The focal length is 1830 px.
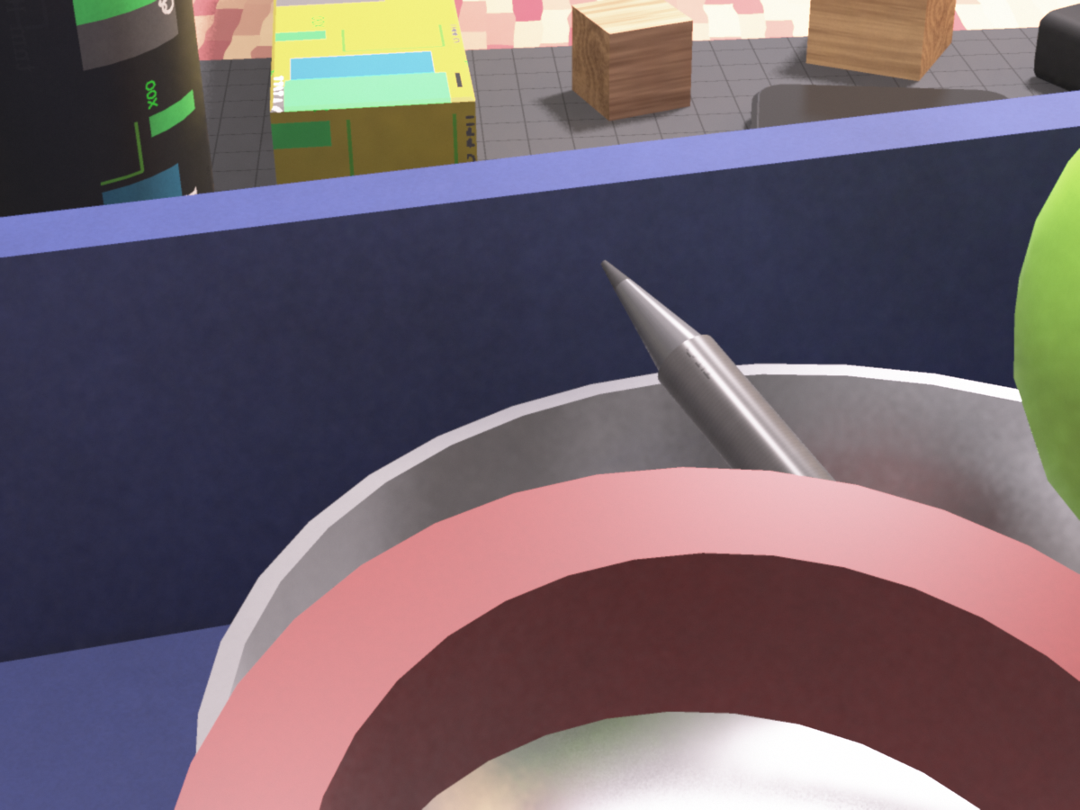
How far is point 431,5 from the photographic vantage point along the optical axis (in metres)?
0.453

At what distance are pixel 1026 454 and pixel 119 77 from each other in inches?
7.39

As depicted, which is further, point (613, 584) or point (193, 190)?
point (193, 190)

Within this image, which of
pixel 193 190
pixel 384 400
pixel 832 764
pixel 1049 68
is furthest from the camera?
pixel 1049 68

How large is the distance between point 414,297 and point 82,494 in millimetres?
60

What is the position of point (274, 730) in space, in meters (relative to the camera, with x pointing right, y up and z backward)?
(-0.022, -0.027, -0.151)

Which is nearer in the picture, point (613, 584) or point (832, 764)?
point (613, 584)

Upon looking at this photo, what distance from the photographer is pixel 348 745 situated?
5.94 inches

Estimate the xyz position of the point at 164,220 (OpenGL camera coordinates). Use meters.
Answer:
(-0.056, 0.027, -0.271)

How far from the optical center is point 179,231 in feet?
0.879

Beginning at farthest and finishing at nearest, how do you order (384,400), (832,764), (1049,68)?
(1049,68)
(384,400)
(832,764)

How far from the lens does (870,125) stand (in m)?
0.298

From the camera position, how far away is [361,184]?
281 mm

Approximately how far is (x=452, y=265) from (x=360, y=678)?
0.132 m

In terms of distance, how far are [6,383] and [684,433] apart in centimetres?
10.1

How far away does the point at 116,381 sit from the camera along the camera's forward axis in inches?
10.88

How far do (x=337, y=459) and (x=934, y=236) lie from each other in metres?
0.104

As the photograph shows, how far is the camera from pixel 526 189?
0.915ft

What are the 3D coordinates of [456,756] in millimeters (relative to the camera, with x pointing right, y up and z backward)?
(-8, -34, -175)

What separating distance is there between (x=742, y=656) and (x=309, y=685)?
0.047 metres

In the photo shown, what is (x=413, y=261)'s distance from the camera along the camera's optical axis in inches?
10.97

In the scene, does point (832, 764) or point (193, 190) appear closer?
point (832, 764)

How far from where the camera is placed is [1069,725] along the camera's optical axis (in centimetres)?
16.6
